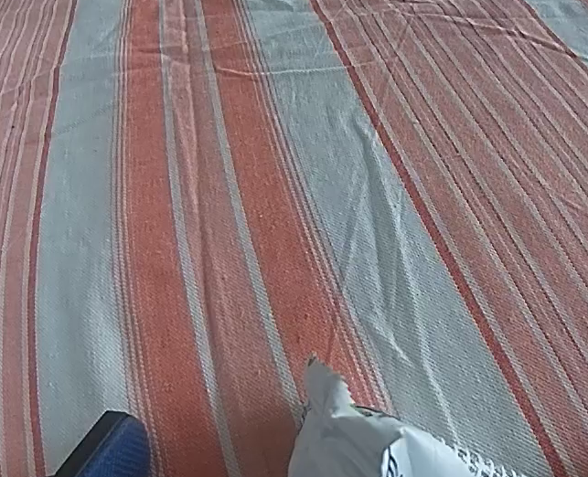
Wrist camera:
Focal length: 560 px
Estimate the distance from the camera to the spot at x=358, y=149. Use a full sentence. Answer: Looking through the camera, the spot at x=358, y=149 is about 16.3 centimetres away.
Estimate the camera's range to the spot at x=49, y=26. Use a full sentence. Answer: In camera coordinates, the spot at x=49, y=26 has a depth of 24.4 centimetres.
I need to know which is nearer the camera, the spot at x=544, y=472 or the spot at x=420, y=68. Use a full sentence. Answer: Of the spot at x=420, y=68 and the spot at x=544, y=472, the one nearer the lens is the spot at x=544, y=472.
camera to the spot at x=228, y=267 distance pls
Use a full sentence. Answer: The spot at x=228, y=267 sits 14.3 centimetres from the camera.
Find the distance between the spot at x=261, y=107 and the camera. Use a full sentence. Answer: Along the camera's viewing axis, the spot at x=261, y=107 is 18.0 centimetres out.
